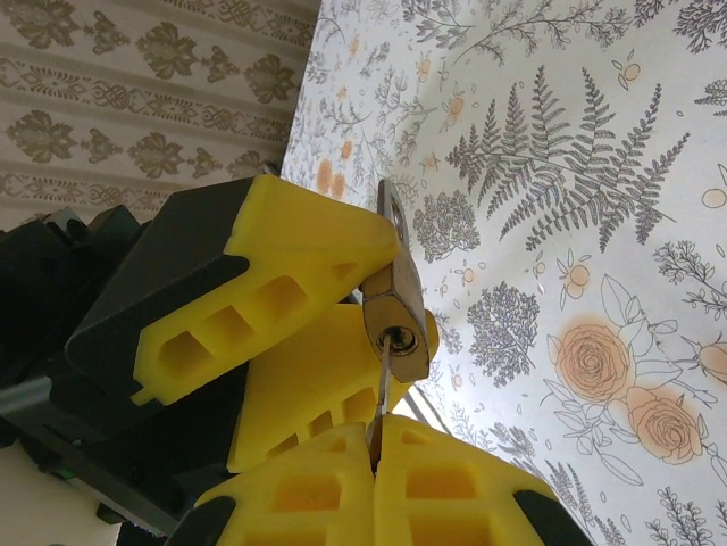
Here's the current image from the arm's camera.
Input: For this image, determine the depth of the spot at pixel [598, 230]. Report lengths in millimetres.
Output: 221 mm, roughly.
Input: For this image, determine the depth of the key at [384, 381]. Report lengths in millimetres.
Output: 98 mm, roughly.
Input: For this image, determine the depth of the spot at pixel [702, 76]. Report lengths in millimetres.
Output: 184 mm, roughly.
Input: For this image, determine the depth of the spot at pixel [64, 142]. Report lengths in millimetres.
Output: 574 mm, roughly.
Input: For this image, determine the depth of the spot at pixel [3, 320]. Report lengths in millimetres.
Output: 100 mm, roughly.
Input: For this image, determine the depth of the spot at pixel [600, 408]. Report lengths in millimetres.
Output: 216 mm, roughly.
